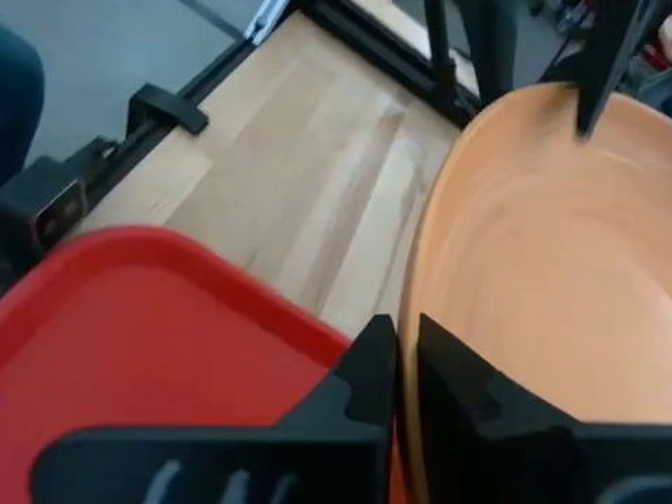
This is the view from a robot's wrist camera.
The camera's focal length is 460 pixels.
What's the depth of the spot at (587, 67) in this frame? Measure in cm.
Approx. 14.5cm
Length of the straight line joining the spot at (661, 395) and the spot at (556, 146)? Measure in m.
Approx. 0.096m
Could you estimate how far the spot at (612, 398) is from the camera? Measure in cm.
Approx. 14.9cm
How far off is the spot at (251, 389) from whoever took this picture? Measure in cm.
Approx. 30.4cm
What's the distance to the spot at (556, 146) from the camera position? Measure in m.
Approx. 0.162m
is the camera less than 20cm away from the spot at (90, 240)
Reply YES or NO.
NO
